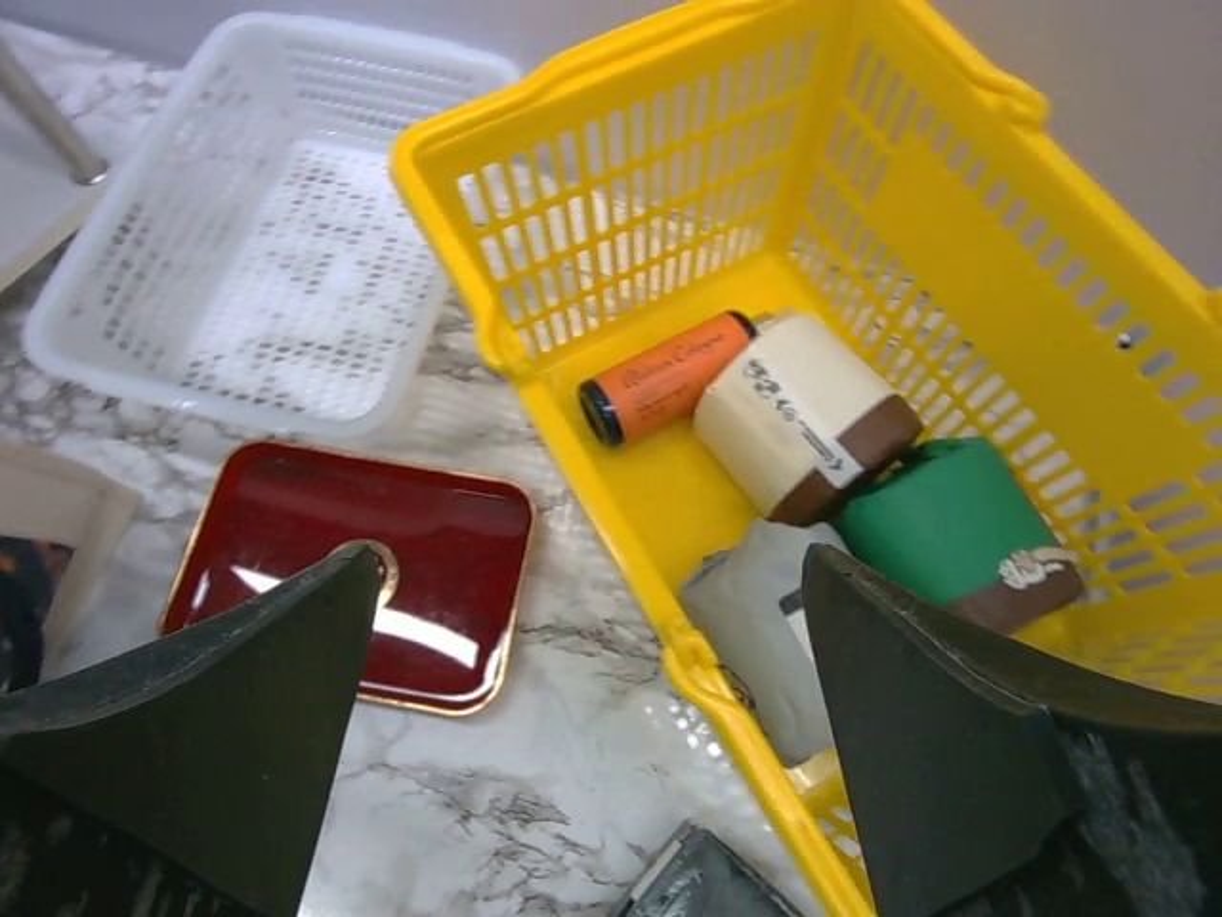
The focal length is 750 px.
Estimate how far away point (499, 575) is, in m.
0.540
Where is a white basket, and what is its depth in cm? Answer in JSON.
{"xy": [268, 211], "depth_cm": 65.7}
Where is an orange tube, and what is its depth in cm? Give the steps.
Position in the image: (669, 373)
Opposite edges: (656, 346), (690, 414)
Span in pixels = sqrt((690 - 656)^2 + (414 - 346)^2) = 76 px
Actual span ≈ 5.6 cm
Depth = focal length * actual span / span in pixels = 750 * 5.6 / 76 = 55.3 cm
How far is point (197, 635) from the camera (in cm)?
9.9
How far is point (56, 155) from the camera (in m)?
0.599
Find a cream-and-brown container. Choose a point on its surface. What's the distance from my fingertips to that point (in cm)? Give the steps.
Where the fingertips would meet: pixel (585, 561), depth ≈ 14.9 cm
Cream-and-brown container: pixel (802, 413), depth ≈ 46.8 cm
Forward = object depth - fingertip depth = 46.8 - 14.9 = 31.9 cm
Right of the fingertips ≈ 12.3 cm
Down from the fingertips ≈ -5.0 cm
Distance = sqrt(forward^2 + right^2 + down^2) = sqrt(31.9^2 + 12.3^2 + (-5.0)^2) = 34.6 cm
